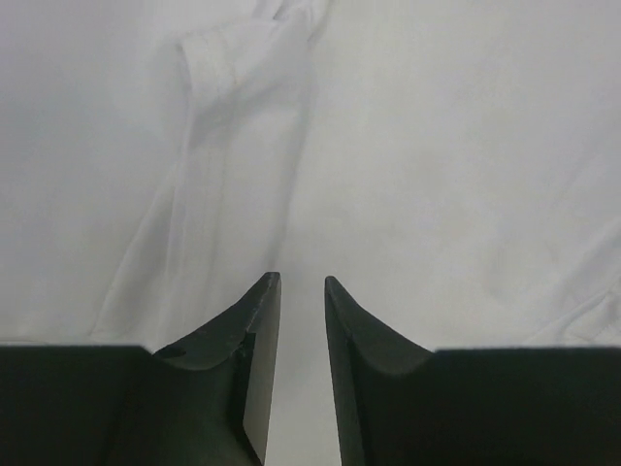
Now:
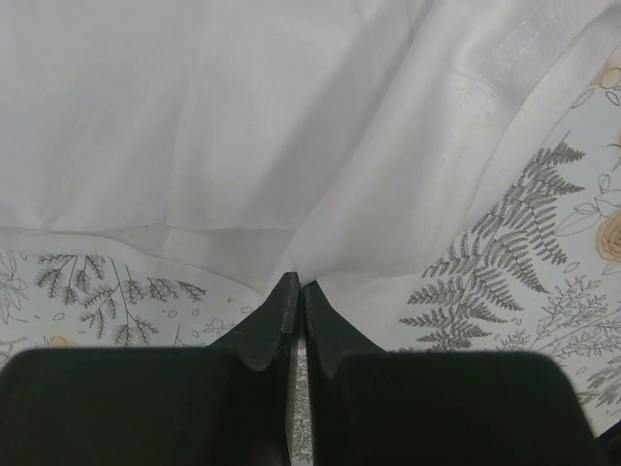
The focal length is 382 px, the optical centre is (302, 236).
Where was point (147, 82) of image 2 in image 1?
out of view
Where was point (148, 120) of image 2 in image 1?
out of view
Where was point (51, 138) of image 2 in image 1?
out of view
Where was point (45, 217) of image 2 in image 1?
out of view
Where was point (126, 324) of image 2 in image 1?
out of view
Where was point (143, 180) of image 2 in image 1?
out of view
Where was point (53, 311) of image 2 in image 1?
out of view
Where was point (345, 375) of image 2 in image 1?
on the gripper
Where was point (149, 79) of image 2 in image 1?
out of view
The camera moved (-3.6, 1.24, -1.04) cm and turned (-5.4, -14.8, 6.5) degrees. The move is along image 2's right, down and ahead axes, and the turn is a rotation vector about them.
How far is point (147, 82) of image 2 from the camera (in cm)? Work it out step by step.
Same point in image 1: out of view, so can't triangulate
Depth by eye ~ 18.1 cm
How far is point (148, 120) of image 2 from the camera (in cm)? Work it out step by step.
Same point in image 1: out of view, so can't triangulate
Depth by eye ~ 19.0 cm
